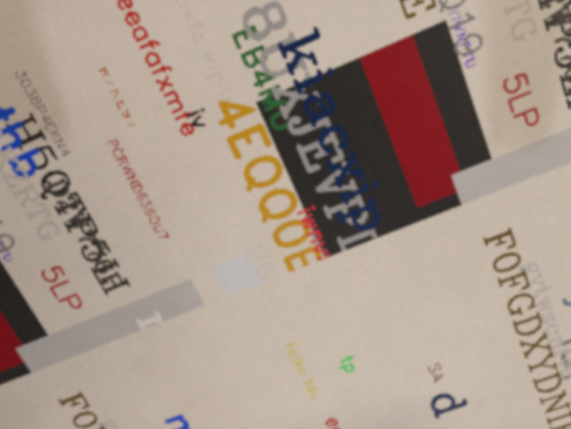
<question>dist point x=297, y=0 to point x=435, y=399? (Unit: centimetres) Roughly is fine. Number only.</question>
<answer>7</answer>
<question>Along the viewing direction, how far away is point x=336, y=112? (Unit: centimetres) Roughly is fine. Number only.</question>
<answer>10</answer>
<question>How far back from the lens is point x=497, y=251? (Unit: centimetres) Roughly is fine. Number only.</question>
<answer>10</answer>
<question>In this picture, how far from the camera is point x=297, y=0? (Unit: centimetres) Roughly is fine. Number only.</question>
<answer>9</answer>
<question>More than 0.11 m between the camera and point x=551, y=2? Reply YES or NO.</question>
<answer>NO</answer>
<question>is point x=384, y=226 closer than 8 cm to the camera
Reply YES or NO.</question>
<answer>NO</answer>
